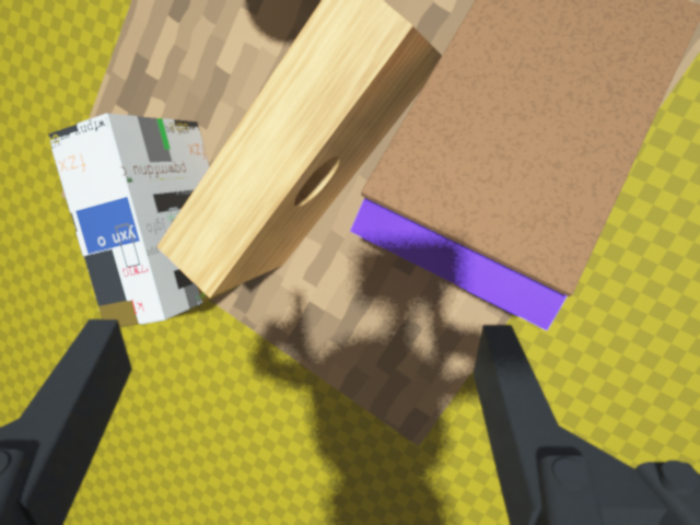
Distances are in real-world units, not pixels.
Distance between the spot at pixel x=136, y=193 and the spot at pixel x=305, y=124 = 10.4 cm
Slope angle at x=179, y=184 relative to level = 90°
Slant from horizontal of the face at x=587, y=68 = 32°
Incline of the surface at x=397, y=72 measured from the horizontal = 90°
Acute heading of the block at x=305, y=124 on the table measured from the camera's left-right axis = 50°
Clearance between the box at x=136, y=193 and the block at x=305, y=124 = 1.2 cm
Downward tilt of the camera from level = 69°
